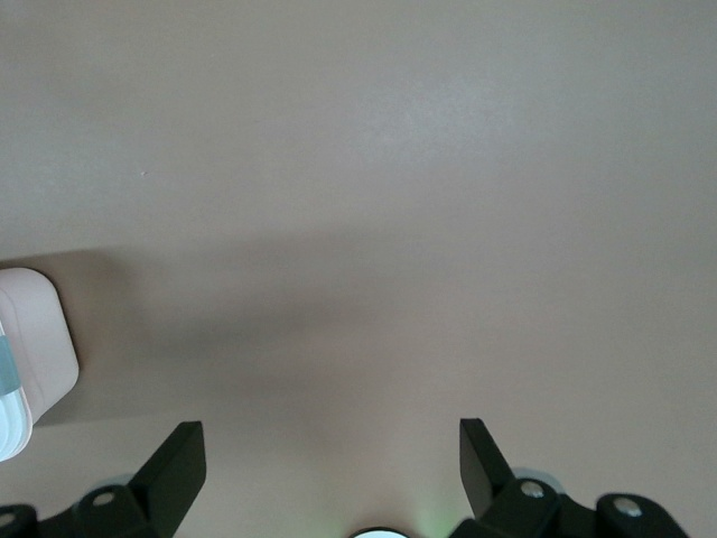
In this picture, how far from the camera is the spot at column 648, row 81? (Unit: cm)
53
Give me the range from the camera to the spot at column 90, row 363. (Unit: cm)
64
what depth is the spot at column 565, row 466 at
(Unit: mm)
656
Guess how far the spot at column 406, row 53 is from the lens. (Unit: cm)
53
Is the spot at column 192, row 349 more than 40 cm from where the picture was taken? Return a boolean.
true
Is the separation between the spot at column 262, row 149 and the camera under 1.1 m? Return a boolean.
true
